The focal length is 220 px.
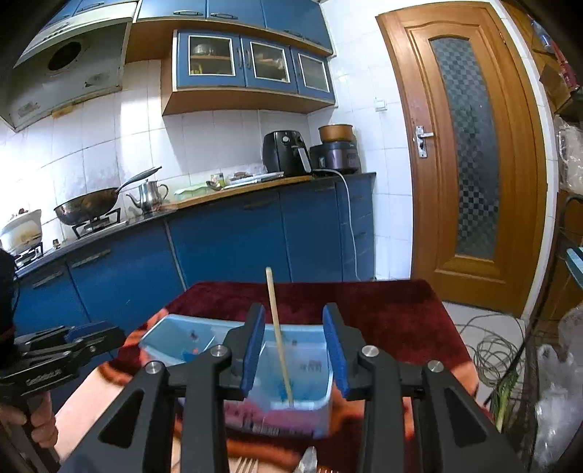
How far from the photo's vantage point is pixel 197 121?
3.425 feet

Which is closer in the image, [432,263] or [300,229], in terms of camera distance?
[300,229]

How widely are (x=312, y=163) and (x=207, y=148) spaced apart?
66.1cm

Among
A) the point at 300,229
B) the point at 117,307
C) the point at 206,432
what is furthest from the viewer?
the point at 300,229

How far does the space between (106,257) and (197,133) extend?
0.891m

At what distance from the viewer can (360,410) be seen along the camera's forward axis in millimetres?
198

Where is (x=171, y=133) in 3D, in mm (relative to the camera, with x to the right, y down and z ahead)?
(-661, -656, 969)

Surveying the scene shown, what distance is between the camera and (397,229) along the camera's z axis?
4.457 ft

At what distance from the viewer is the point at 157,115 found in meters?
0.885

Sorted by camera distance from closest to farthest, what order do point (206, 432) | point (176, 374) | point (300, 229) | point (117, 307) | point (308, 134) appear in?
point (206, 432)
point (176, 374)
point (117, 307)
point (300, 229)
point (308, 134)

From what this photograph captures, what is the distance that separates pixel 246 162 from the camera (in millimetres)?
1304

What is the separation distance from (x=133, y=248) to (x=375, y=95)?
1518mm

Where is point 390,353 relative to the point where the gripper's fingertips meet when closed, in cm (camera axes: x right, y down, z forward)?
(13.2, 9.9, 13.0)

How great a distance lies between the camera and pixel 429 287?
1.256 feet

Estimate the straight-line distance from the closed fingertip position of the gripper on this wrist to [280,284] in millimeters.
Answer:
366

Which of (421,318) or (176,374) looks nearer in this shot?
(176,374)

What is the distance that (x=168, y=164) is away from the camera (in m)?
1.002

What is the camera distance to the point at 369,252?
1490 millimetres

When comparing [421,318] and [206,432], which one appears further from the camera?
[421,318]

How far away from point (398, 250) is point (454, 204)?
0.533m

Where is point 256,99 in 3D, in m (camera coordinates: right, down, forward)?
(-0.208, -0.886, 1.060)

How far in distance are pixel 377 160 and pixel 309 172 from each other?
1.736 feet

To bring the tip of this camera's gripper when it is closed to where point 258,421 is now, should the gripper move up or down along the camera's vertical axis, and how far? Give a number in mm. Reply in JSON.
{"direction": "down", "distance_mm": 123}

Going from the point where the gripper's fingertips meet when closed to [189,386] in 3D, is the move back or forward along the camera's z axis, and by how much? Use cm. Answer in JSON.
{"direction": "back", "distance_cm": 7.4}

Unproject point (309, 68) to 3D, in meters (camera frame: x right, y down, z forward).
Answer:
(0.116, -1.219, 1.098)

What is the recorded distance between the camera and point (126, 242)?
55.2cm
